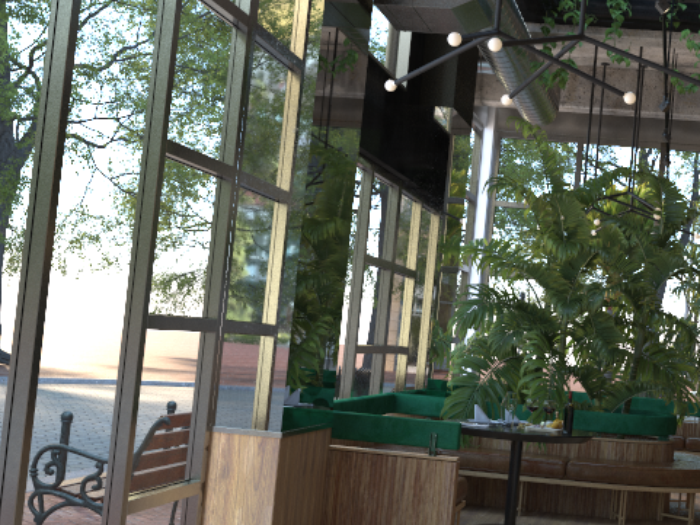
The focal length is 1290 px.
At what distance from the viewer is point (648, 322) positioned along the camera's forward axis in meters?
11.0

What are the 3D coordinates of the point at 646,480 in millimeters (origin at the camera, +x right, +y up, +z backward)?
(2294, -1699, -9820)

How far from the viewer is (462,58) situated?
438 inches

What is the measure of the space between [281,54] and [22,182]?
234cm

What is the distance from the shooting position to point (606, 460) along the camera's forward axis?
10176mm

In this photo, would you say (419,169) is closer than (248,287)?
No

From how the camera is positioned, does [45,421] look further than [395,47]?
No

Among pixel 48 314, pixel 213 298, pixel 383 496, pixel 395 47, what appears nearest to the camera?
pixel 48 314

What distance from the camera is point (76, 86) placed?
17.7 ft

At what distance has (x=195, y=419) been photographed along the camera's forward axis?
6973mm

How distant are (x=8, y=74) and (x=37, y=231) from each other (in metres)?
0.62

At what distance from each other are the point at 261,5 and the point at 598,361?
5127mm

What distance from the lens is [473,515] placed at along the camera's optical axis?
9883mm

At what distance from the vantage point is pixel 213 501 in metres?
6.99

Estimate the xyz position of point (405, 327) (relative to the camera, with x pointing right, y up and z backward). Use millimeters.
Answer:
(468, -549, -10882)

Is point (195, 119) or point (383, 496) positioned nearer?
point (195, 119)

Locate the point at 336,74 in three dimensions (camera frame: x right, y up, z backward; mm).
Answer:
(-68, 1059, -7393)

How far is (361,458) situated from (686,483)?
10.9 feet

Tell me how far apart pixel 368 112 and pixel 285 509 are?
3318 mm

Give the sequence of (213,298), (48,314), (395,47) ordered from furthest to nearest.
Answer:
(395,47) → (213,298) → (48,314)

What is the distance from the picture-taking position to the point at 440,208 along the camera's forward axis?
1088cm

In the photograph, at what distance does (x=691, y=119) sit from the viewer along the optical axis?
1395 centimetres

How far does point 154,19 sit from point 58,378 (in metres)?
1.70
